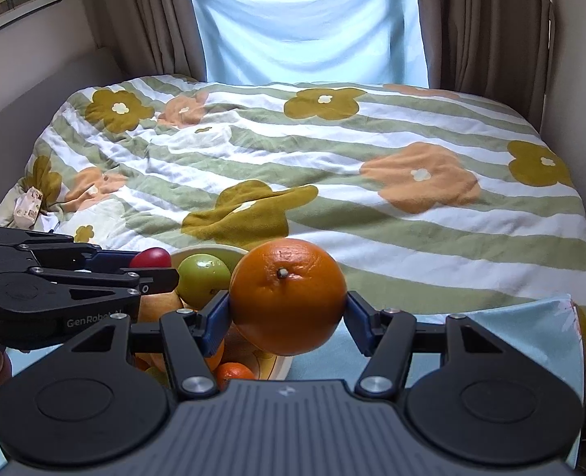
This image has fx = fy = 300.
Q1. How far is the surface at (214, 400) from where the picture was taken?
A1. 5.3 centimetres

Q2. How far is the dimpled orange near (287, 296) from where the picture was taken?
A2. 11.8 centimetres

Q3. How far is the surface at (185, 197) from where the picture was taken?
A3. 75.1 centimetres

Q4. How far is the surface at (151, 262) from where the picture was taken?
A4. 20.4 centimetres

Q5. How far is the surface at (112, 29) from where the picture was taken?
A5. 114.2 centimetres

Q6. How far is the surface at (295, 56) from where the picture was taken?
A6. 128.3 centimetres

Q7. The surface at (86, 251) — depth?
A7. 19.0 centimetres

